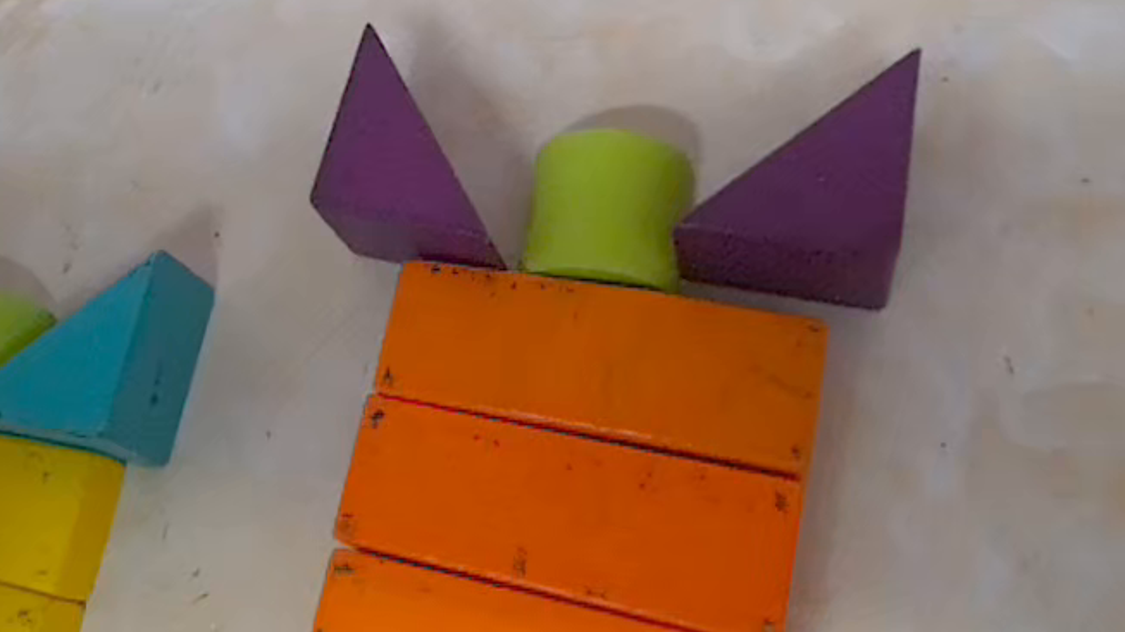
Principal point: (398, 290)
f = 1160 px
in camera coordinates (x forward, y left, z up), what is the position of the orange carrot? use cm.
(22.4, -2.8, -4.6)
